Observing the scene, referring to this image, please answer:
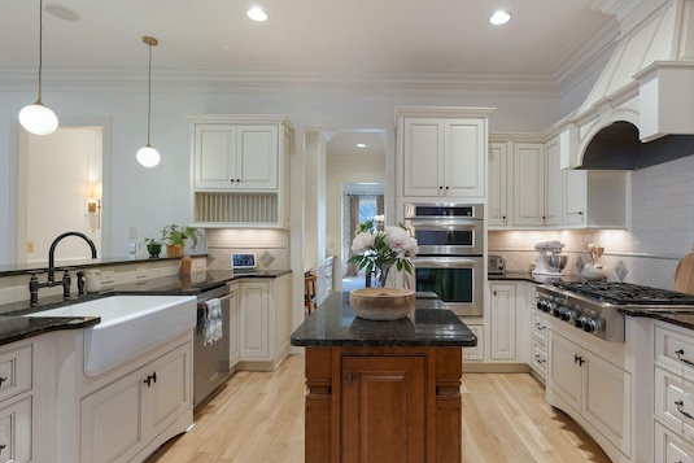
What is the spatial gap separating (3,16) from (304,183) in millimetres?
2842

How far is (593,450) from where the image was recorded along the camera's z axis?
7.19 ft

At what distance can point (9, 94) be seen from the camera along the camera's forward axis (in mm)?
4464

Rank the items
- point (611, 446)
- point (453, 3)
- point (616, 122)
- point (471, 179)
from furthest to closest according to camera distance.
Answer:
point (471, 179)
point (453, 3)
point (616, 122)
point (611, 446)

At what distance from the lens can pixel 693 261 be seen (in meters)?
2.11

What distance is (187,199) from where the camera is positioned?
4329 millimetres

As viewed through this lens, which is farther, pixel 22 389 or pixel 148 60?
pixel 148 60

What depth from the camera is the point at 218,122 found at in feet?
12.8

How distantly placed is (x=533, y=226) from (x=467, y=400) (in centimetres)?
188

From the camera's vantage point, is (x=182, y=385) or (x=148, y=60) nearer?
(x=182, y=385)

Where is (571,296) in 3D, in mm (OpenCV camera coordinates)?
(1474, 425, 2309)

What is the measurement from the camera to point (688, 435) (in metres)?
1.54

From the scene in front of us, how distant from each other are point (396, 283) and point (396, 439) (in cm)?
224

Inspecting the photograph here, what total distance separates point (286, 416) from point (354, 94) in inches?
129

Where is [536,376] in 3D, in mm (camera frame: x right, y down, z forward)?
(1794, 1373, 3347)

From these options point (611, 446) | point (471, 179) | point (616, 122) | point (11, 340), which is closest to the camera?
point (11, 340)

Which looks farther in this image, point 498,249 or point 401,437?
point 498,249

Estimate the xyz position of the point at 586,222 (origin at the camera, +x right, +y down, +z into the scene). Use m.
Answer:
(2.01, -0.08, 2.94)

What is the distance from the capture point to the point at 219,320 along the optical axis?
2898 mm

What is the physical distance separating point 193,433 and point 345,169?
5.44 meters

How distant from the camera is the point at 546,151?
3660mm

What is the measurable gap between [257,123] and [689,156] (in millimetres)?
3580

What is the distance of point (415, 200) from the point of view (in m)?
3.55
